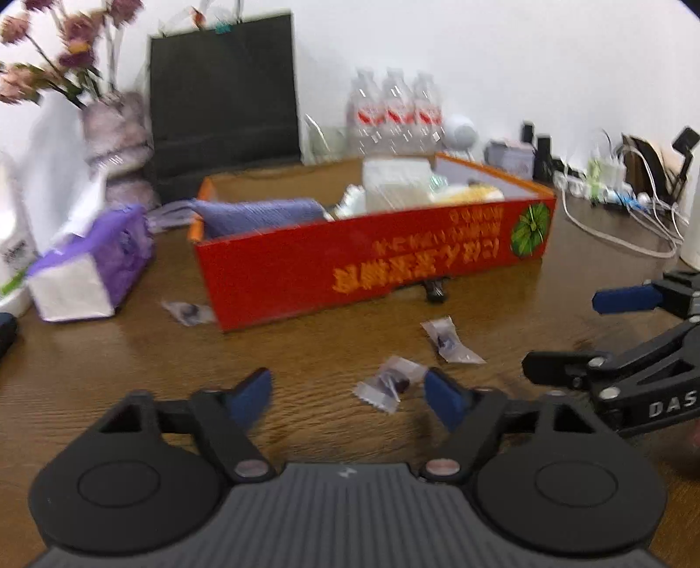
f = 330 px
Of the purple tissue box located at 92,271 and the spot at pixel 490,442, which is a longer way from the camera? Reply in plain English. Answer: It would be the purple tissue box located at 92,271.
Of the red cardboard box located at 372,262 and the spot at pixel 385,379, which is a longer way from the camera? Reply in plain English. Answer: It would be the red cardboard box located at 372,262.
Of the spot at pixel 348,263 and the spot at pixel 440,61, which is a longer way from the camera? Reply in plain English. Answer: It would be the spot at pixel 440,61.
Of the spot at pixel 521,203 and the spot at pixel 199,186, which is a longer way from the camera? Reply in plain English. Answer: It would be the spot at pixel 199,186.
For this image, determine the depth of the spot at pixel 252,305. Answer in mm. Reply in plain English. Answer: I'd estimate 218 millimetres.
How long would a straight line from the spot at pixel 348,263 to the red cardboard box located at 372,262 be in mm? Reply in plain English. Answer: Close to 18 millimetres.
